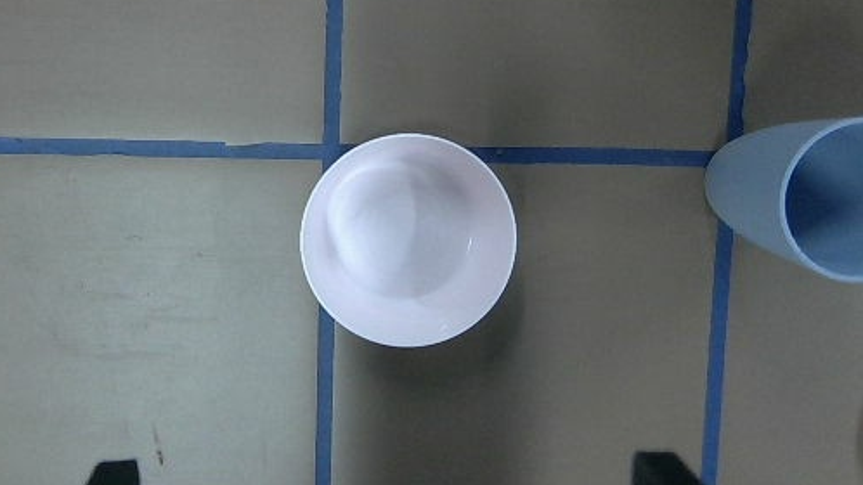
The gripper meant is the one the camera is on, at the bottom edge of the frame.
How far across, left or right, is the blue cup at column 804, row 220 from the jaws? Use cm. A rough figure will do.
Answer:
right 27
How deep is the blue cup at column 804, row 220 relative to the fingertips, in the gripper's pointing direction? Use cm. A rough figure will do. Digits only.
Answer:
31
